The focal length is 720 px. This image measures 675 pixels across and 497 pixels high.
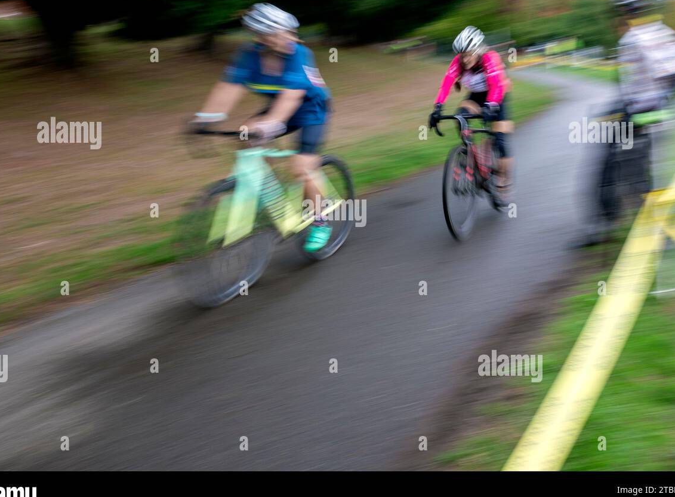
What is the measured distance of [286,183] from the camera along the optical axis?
20.1ft

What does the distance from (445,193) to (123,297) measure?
305 cm

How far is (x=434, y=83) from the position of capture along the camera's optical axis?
25.4m

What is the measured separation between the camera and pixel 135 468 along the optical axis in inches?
137

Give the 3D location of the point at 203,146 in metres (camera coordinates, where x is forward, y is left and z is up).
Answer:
(12.19, 2.28, 1.73)

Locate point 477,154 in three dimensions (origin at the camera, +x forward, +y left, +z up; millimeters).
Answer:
(7412, -1443, 968)

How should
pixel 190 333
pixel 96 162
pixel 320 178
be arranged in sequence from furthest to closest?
pixel 96 162, pixel 320 178, pixel 190 333

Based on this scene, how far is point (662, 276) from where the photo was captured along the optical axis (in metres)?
5.45

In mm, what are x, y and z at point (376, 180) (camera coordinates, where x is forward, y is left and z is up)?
(10170, -556, 965)

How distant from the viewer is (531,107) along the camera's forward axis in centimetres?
1923

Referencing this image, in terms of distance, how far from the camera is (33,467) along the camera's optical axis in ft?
11.6

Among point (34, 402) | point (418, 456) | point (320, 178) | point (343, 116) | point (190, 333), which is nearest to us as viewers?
point (418, 456)

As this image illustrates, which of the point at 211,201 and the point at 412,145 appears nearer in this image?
the point at 211,201

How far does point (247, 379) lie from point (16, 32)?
1803cm

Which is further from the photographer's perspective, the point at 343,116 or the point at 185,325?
the point at 343,116

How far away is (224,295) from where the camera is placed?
5.70 metres

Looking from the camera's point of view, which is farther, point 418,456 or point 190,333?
point 190,333

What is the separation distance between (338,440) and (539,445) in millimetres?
985

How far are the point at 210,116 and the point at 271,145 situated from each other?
1358 mm

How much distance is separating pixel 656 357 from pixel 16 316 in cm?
464

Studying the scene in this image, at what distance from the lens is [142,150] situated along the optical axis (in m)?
12.2

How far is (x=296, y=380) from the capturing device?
435 cm

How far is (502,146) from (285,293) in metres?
3.15
